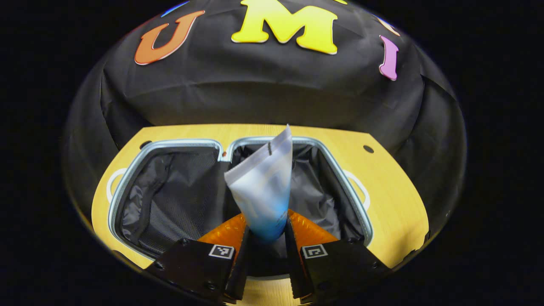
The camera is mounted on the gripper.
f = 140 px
Report the depth value at the surface at [352, 228]. In centimeters, please. Just the number.
16.4
Is the surface at [320, 103] farther from the camera than the surface at [290, 231]?
Yes.
Can you measure the surface at [247, 261] to the surface at [375, 174]? In centimeters, please. Just the number.
46.5
Distance of the surface at [375, 174] from the lens? In centimeters, please. Just the number.
34.8
How far off is the surface at [165, 230] from whoever took this picture? In centimeters, please. Just the number.
13.5
The surface at [290, 231] and the surface at [165, 230]: distance? In centimeters, please. Just the number.
18.7
Tell me the distance from the viewpoint to the surface at [247, 261]. In centimeters, please. Just the number.
6.3
I want to know how far the surface at [270, 190] is from the camera. In centimeters, please. Just the number.
7.5
